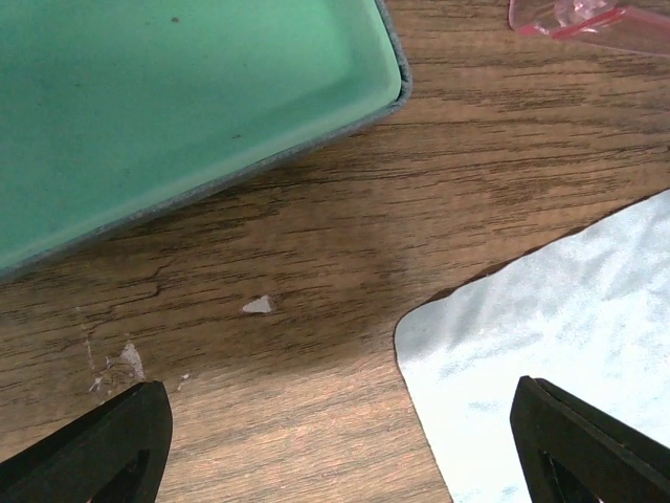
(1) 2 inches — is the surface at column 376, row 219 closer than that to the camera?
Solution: nope
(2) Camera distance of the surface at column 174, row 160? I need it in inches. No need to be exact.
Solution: about 4 inches
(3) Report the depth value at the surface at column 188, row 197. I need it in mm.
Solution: about 102 millimetres
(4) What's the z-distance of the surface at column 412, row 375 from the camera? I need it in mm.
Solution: about 131 millimetres
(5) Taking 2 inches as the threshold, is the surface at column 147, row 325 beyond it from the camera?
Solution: yep
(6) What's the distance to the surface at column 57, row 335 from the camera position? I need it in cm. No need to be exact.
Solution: about 11 centimetres
